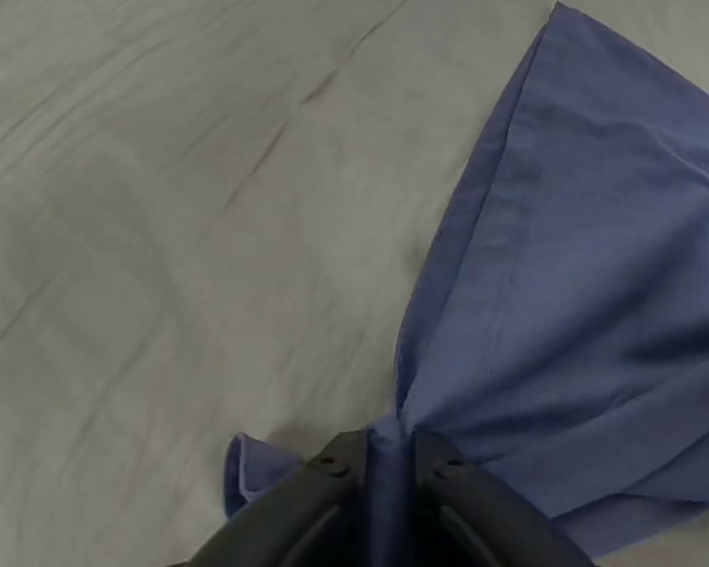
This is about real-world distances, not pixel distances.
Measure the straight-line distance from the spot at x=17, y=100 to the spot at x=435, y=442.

That's roughly 249mm.

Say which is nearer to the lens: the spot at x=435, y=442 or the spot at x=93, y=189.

The spot at x=435, y=442 is nearer the lens.

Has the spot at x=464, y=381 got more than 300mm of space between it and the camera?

no

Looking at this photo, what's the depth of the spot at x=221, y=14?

Depth: 217mm.

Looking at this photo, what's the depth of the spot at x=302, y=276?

Roughly 158mm from the viewpoint.

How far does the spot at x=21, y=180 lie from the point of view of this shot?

That's 162mm.

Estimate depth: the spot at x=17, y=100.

I'd say 181mm.

